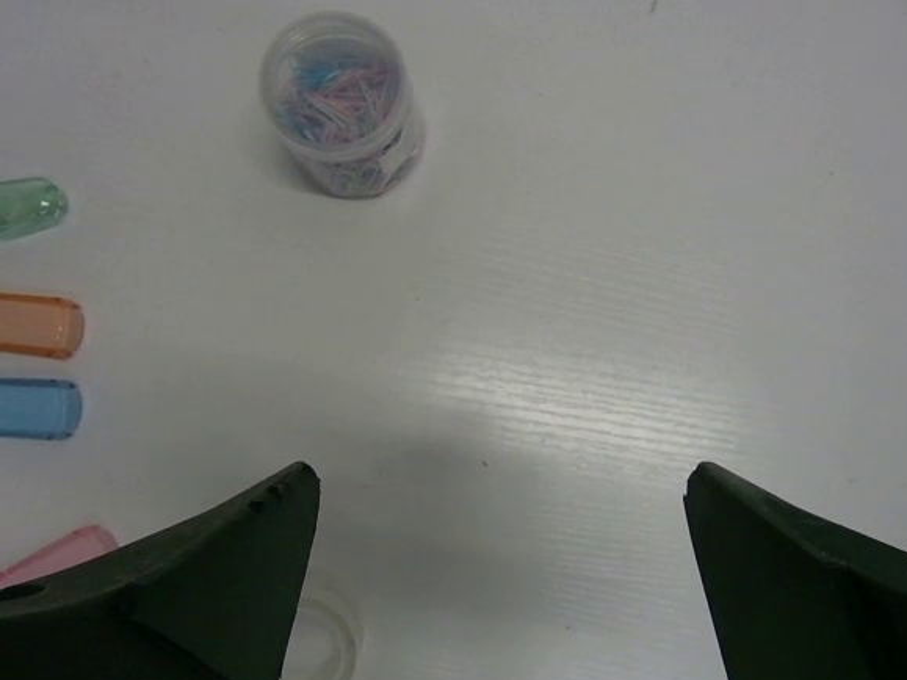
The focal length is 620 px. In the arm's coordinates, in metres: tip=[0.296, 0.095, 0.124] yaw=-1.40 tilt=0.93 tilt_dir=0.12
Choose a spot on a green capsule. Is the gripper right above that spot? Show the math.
Green capsule: at (33, 202)
Going straight down, the gripper lands at: (484, 458)
Offset right in the image ~ -0.201 m
Offset up in the image ~ 0.116 m
Image right, in the arm's axes = (cos(yaw), sin(yaw)) = (cos(-1.40), sin(-1.40)) = (0.170, -0.985)
Image up, in the arm's axes = (-sin(yaw), cos(yaw)) = (0.985, 0.170)
Move = offset right * image right + offset up * image up = -0.201 * (0.170, -0.985) + 0.116 * (0.985, 0.170) = (0.080, 0.218) m
Goal = tip + move = (0.296, 0.095) + (0.080, 0.218) = (0.376, 0.313) m
Distance to move = sqrt(0.080**2 + 0.218**2) = 0.232 m
Lined up (within 0.02 m)? 0.232 >= 0.02, so no
